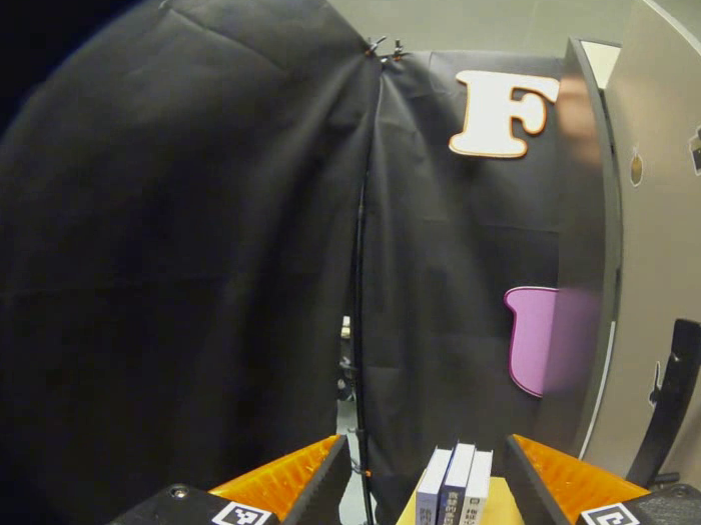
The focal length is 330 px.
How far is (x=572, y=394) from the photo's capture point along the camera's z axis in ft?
1.043

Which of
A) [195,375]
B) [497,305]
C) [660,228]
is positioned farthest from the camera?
[497,305]

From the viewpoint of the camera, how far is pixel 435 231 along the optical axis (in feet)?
2.225

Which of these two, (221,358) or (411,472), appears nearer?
(221,358)

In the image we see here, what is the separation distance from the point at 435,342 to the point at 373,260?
24.7 centimetres

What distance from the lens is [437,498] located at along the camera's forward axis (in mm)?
344

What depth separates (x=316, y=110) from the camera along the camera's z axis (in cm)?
53.9

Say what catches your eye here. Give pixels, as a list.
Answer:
- long black handle (671,396)

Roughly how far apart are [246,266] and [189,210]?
13.2 cm

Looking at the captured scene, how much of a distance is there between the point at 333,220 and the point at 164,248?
359 mm

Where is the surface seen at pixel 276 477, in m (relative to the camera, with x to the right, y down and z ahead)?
(-0.035, 0.091, 0.096)

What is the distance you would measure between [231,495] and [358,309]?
619 millimetres

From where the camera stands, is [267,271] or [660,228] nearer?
[660,228]

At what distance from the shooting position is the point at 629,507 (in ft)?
0.116

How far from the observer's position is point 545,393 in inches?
19.72

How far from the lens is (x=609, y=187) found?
10.45 inches

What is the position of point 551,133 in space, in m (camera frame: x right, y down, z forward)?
(0.428, -0.359, 0.575)

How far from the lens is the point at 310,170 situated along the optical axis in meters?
0.569
